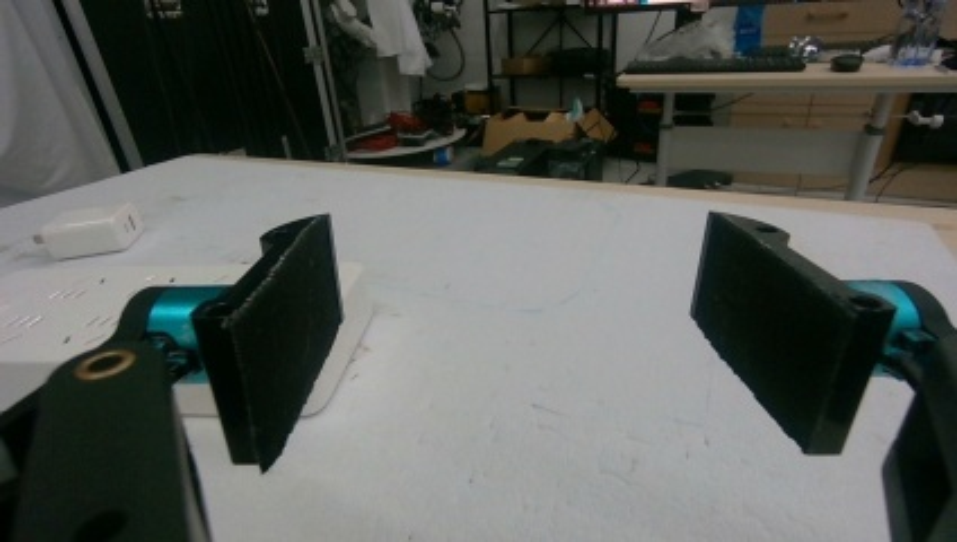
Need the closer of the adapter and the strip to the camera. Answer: Depth-wise, of the adapter and the strip, the nearer is the strip.
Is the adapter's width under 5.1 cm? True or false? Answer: true
